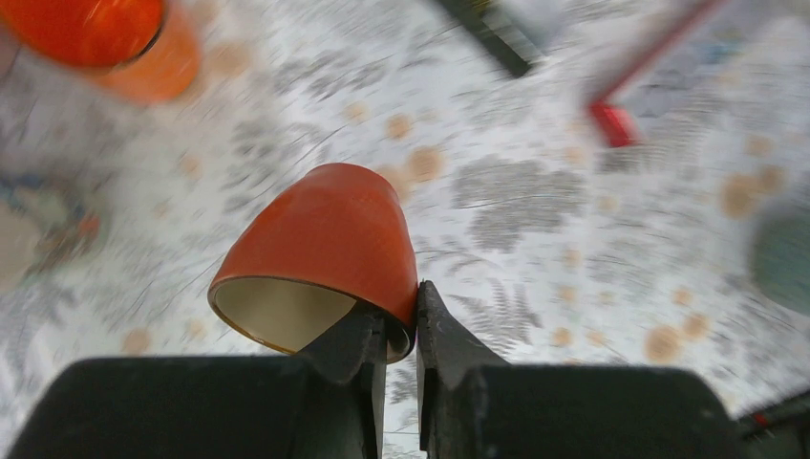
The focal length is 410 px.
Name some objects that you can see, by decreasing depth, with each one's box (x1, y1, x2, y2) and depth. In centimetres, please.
1. red and white box: [588, 0, 776, 147], 35.2 cm
2. patterned ceramic cup: [0, 173, 107, 292], 23.7 cm

